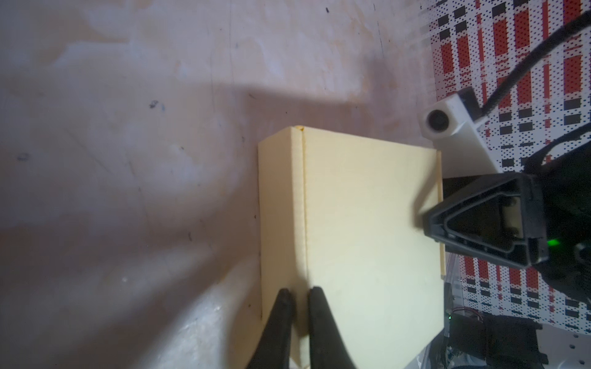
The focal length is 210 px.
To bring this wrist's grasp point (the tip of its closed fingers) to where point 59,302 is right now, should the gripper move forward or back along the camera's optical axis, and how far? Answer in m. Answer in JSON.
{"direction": "back", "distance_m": 0.026}

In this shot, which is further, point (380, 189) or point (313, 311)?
point (380, 189)

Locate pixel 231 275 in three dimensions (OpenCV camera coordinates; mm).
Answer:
(-37, 47, 112)

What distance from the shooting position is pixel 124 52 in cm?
8.3

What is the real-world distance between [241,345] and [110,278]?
0.074 metres

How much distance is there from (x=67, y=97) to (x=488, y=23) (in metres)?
0.741

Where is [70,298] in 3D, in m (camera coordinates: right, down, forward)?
(-0.077, 0.037, 0.070)

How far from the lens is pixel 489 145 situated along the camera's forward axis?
553 mm

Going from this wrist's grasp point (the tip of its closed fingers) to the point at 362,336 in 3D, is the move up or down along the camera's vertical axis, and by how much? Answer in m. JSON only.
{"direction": "down", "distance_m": 0.033}

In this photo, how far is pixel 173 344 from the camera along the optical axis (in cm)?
9.1

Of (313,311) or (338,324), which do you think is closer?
(313,311)

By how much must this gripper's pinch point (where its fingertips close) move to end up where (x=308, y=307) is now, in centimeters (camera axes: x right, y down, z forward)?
(0.4, -0.2, -0.7)

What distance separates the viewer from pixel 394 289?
0.142 metres

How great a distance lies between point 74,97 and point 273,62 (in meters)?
0.102

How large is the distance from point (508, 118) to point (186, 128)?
717 mm

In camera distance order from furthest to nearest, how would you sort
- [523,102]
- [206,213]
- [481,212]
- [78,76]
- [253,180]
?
[523,102]
[481,212]
[253,180]
[206,213]
[78,76]

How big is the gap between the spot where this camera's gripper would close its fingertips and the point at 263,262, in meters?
0.035

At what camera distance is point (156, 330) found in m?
0.087

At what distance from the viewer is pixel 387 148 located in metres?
0.141

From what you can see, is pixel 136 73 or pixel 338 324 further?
pixel 338 324

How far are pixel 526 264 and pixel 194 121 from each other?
237mm

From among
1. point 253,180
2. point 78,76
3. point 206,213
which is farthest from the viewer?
point 253,180

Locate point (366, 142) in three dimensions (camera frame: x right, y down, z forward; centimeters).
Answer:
(4.1, -2.3, 12.7)

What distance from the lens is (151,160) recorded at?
0.288 feet

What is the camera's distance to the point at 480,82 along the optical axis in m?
0.526

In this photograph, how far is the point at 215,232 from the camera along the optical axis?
0.106 m

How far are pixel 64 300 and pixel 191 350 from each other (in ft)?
0.174
